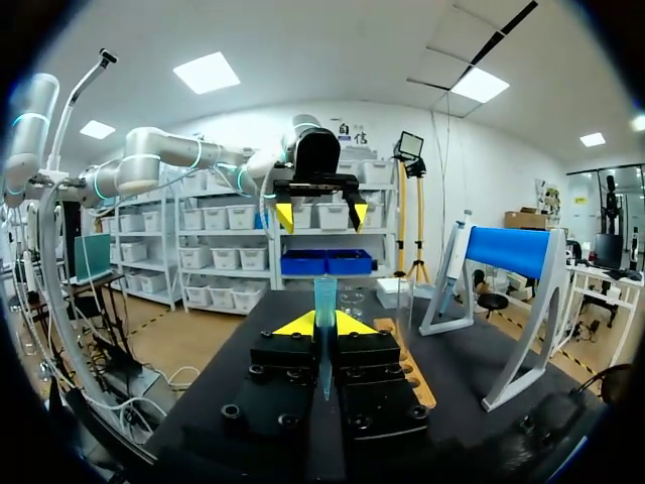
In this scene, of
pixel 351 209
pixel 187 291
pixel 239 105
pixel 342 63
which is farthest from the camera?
pixel 239 105

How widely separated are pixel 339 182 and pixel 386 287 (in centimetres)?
44.2

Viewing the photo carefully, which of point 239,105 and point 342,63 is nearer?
point 342,63

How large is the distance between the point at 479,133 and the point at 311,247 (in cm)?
310.3

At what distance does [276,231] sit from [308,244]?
0.615 m

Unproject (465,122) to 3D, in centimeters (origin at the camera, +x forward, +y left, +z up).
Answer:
(240.7, -211.7, 173.9)

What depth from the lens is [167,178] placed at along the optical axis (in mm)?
1958

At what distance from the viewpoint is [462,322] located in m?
0.449

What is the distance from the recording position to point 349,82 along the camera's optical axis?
1.971 meters

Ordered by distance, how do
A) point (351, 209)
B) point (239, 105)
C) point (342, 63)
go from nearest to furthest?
point (351, 209) → point (342, 63) → point (239, 105)

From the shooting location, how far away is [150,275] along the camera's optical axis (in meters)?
2.134

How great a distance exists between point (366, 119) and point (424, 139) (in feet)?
2.708

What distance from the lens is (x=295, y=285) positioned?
2261 mm

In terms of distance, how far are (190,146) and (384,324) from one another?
741 millimetres

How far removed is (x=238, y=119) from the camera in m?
2.394

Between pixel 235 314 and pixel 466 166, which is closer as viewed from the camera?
pixel 235 314

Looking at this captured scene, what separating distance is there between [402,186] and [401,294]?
70.42 inches

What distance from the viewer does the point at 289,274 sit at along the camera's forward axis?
1941 millimetres

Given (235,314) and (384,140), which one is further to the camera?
(384,140)

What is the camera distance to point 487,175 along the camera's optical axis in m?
2.455

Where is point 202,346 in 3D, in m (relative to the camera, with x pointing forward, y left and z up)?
(1.435, 1.085, -0.958)

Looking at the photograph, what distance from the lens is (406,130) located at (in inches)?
94.73

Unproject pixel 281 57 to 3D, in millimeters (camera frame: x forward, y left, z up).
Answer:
(1497, 440, 1733)
